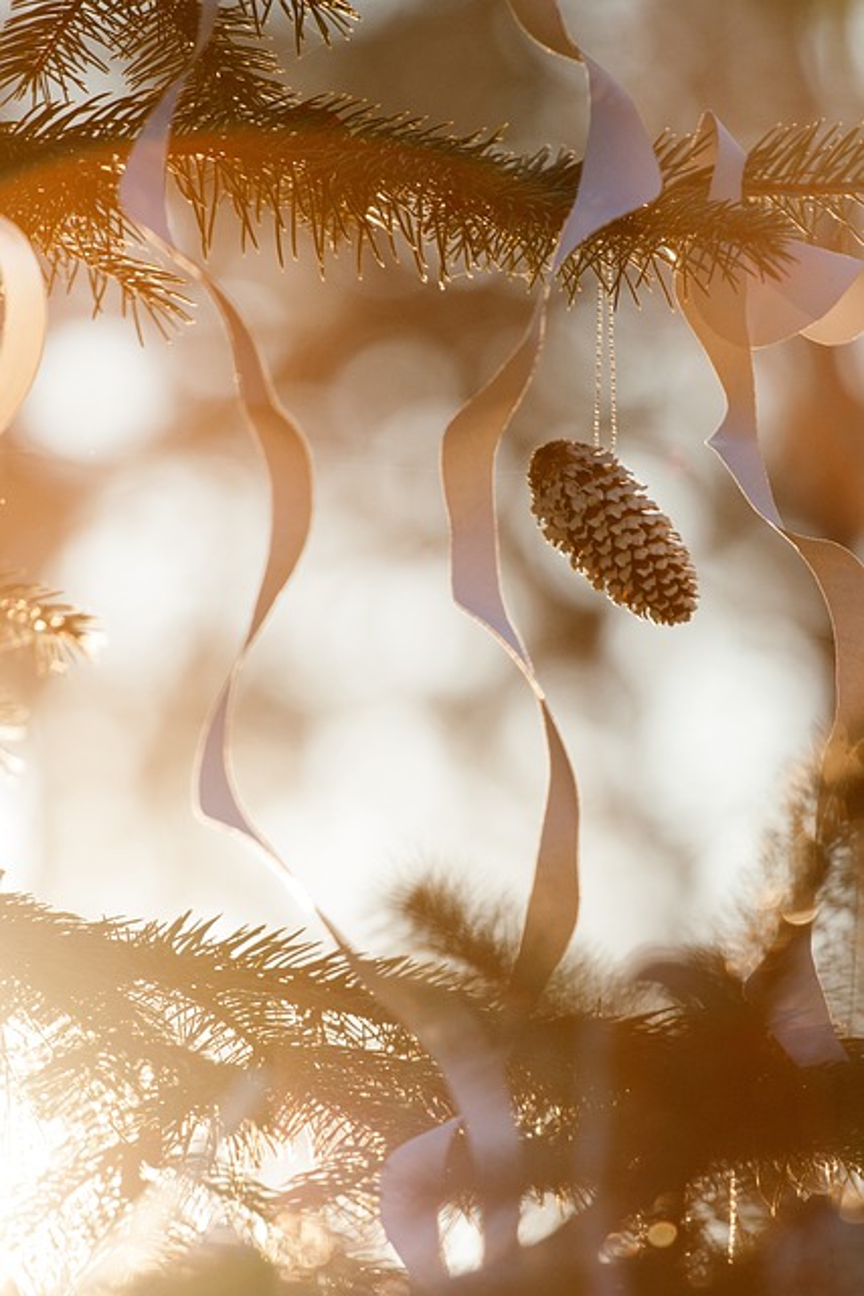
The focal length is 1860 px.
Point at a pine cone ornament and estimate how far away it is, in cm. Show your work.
Location: (612, 531)
Edge pixels: (541, 446), (688, 618)
Span in pixels = sqrt((688 - 541)^2 + (618 - 446)^2) = 226 px
Physical span ≈ 8.5 cm
Depth = focal length * physical span / span in pixels = 1860 * 8.5 / 226 = 70.0 cm
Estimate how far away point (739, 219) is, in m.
0.70
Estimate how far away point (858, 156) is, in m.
0.72
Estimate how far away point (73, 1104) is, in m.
0.68
